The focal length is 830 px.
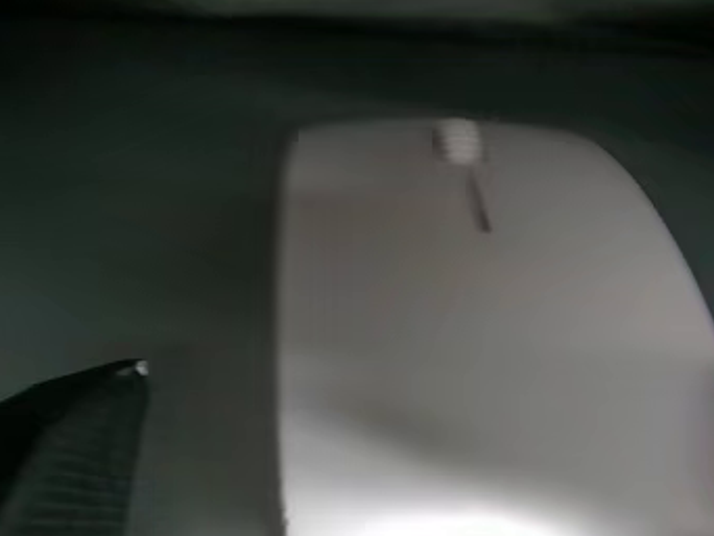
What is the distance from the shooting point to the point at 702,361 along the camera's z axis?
100 mm

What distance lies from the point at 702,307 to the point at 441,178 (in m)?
0.039

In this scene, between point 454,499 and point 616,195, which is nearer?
point 454,499

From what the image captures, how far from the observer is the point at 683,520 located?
86 mm

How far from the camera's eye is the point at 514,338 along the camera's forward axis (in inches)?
4.10

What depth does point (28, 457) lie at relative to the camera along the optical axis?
0.067 meters

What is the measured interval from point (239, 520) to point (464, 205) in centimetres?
5.2

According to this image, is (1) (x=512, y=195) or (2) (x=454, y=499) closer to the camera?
(2) (x=454, y=499)

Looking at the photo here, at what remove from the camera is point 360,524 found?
83mm

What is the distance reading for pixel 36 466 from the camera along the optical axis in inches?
2.67

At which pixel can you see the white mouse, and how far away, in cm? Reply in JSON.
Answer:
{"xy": [504, 413], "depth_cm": 9.4}

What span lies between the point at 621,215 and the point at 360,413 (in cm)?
5.1

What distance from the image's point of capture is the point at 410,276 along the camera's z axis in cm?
10.7

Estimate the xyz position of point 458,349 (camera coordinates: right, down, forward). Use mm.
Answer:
(12, 10, 101)

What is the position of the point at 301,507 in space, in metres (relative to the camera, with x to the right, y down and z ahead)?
(-0.006, 0.025, 0.084)

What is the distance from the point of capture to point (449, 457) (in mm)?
88
